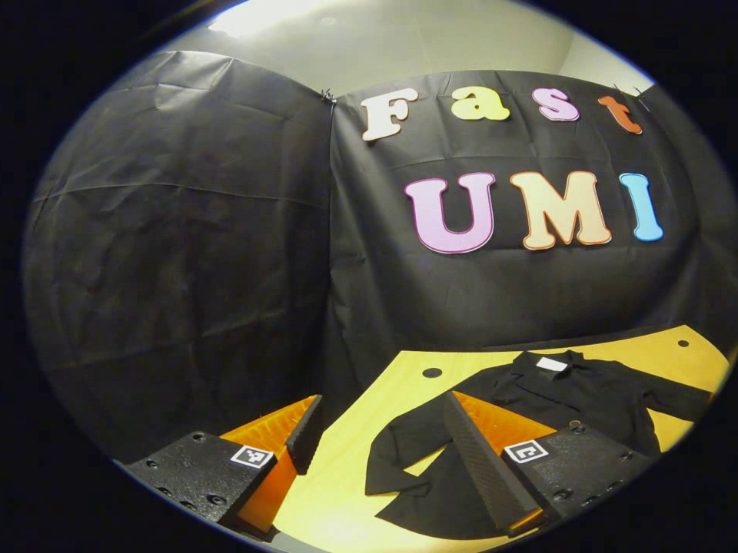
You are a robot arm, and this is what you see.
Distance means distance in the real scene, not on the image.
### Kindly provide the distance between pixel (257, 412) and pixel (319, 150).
Pixel (257, 412) and pixel (319, 150) sit about 1.058 metres from each other.

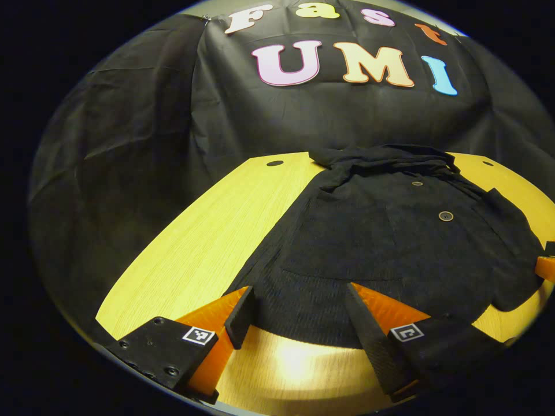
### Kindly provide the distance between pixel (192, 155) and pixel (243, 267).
Pixel (192, 155) and pixel (243, 267) sit about 0.722 metres from each other.

